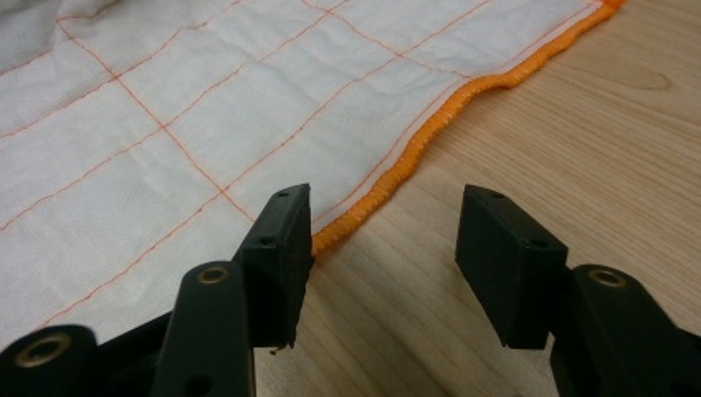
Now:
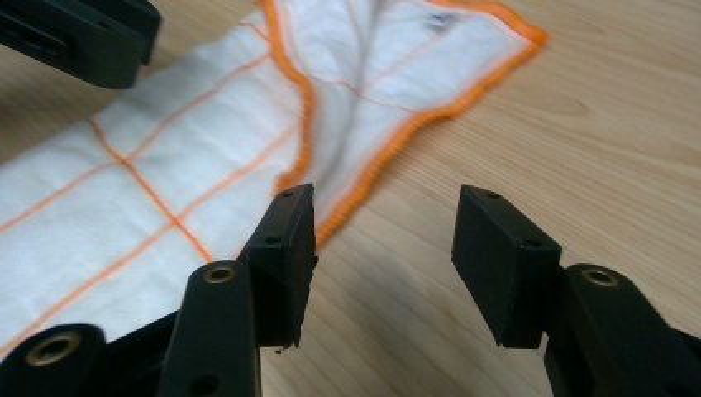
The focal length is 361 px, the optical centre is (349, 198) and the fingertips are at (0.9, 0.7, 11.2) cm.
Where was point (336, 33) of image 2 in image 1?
out of view
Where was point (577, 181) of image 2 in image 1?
[657, 164]
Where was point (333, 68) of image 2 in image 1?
[376, 27]
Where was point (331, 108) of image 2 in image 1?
[375, 70]
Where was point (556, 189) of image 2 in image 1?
[631, 173]
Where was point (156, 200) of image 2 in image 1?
[200, 170]
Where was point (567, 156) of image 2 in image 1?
[645, 136]
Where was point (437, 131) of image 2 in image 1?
[492, 102]
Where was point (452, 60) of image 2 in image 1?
[512, 23]
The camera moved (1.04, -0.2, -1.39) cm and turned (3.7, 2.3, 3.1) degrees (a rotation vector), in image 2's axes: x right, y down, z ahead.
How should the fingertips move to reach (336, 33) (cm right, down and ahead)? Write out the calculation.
Same point in image 1: out of view, so can't triangulate
Estimated depth ~ 18.6 cm
Right of the camera = (x - centre x) * depth / focal length = (336 - 349) * 18.6 / 361 = -0.7 cm
Down from the camera = (y - centre y) * depth / focal length = (33 - 198) * 18.6 / 361 = -8.5 cm
Offset = (right, down, depth) - fingertips = (-0.7, -8.5, 18.6) - (0.9, 0.7, 11.2) = (-1.6, -9.2, 7.4) cm
Would closing now pinch that exact spot? no
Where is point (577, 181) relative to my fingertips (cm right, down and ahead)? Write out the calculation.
Same point in image 1: (657, 164)
Lens distortion: small
Corrected for the turn = (657, 164) rotated by (-3.7, -2.3, -3.1) degrees = (630, 173)
Shift in x = 630 - 577 = 53 px
Pixels from centre = 630 - 349 = 281 px
Depth = (focal length * move right - pixels from centre * move ahead) / shift = (361 * 1.04 - 281 * (-1.39)) / 53 = (375.44 - (-390.59)) / 53 = 766.03 / 53 = 14.5 cm
Right of the camera = (x - centre x) * depth / focal length = (577 - 349) * 14.5 / 361 = 9.2 cm
Down from the camera = (y - centre y) * depth / focal length = (181 - 198) * 14.5 / 361 = -0.7 cm
Offset = (right, down, depth) - fingertips = (9.2, -0.7, 14.5) - (0.9, 0.7, 11.2) = (8.3, -1.4, 3.3) cm
Would closing now pinch that exact spot? no
